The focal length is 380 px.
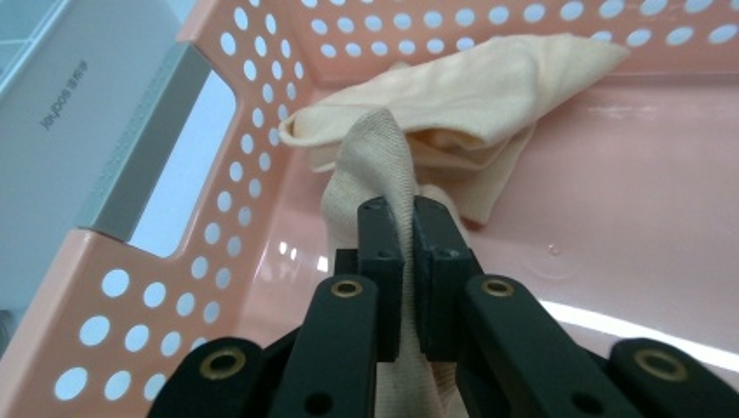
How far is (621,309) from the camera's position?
142 mm

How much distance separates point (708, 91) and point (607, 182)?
6.4cm

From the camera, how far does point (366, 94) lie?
0.192 meters

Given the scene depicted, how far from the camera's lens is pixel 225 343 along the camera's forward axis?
0.062m

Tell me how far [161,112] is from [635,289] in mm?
189

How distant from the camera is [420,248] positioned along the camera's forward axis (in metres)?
0.084

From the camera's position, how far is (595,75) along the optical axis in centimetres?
16.3

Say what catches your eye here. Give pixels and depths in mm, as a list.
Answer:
- beige sock (454, 96): 167 mm

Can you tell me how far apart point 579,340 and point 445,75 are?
125mm

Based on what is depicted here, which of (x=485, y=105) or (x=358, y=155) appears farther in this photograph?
(x=485, y=105)

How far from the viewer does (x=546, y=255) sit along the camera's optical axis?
157 mm

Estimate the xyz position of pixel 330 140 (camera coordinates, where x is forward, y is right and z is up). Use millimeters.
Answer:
(169, -17, 31)

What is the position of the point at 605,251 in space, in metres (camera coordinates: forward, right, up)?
(0.152, 0.096, -0.017)

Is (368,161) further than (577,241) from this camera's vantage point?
No

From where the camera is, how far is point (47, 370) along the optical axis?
105mm

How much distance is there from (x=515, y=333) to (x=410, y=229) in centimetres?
4.1

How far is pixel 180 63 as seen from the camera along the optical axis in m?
0.142
